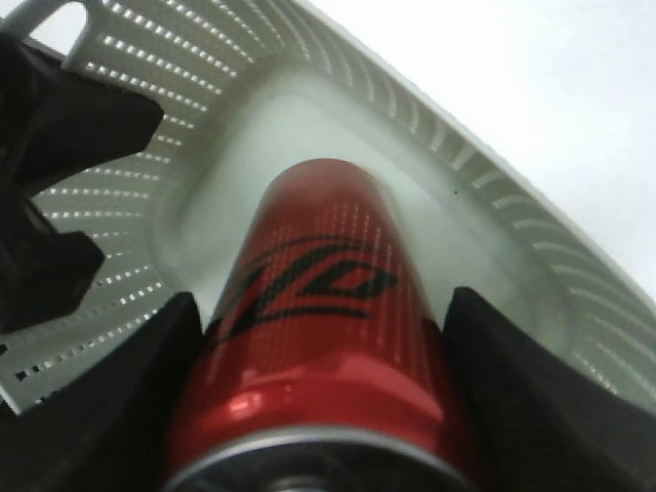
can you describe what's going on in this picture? a shiny can with a dark logo is in the foreground, close to the camera, with dark gripper parts around it. behind it is a pale basket with rows of slots in its sides, and the surface beyond that is plain and bright.
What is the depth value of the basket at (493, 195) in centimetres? 22.6
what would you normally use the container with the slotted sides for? it's normally used for holding or carrying loose items.
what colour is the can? the can is red.
